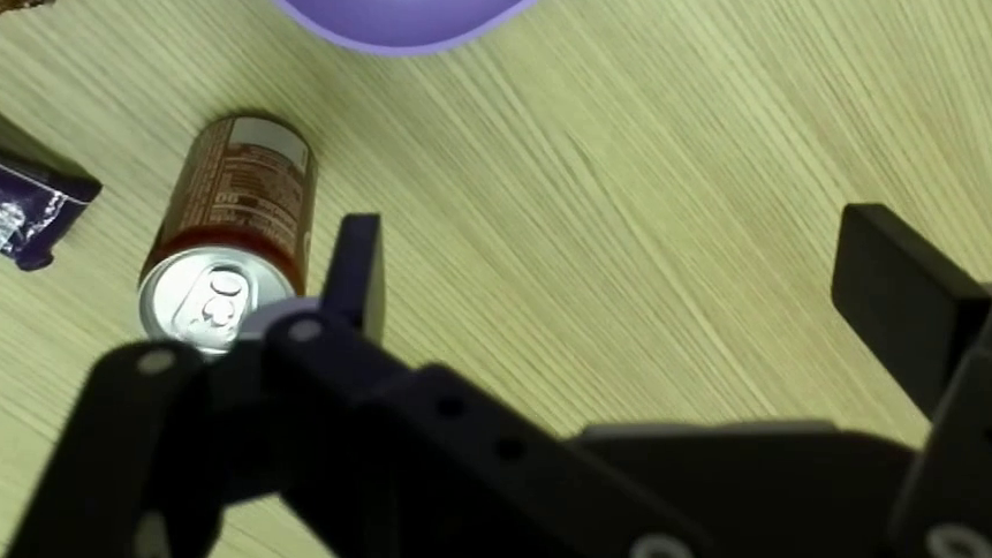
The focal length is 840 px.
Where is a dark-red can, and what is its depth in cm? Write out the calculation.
Position in the image: (243, 196)
Opposite edges: (167, 208), (308, 265)
Size in pixels = √((308 - 167)² + (265 - 208)²) = 152 px
True size ≈ 5.6 cm
Depth = focal length · true size / size in pixels = 840 · 5.6 / 152 = 30.9 cm
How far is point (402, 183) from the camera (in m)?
0.39
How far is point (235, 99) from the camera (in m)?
0.36
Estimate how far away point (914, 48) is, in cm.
38.3
